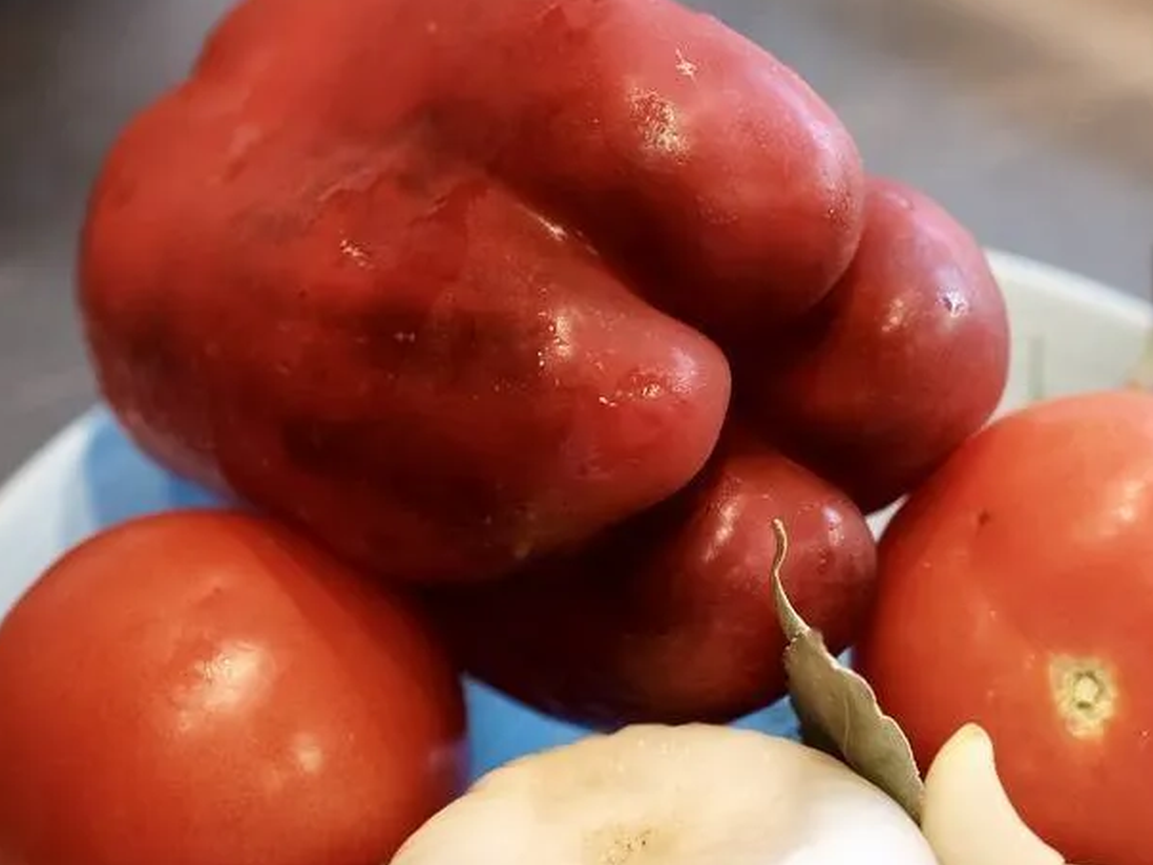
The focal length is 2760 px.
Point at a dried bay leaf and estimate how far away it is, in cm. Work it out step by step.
Location: (838, 701)
Opposite edges: (774, 526), (909, 816)
Apparent size = √((909 − 774)² + (816 − 526)²) = 320 px
Actual size ≈ 4.6 cm
Distance = focal length × actual size ÷ apparent size = 2760 × 4.6 ÷ 320 = 39.7 cm
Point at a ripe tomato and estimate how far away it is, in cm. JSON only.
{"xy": [207, 755], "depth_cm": 39.7}
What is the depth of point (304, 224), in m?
0.407
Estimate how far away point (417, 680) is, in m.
0.419
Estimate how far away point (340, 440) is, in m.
0.407
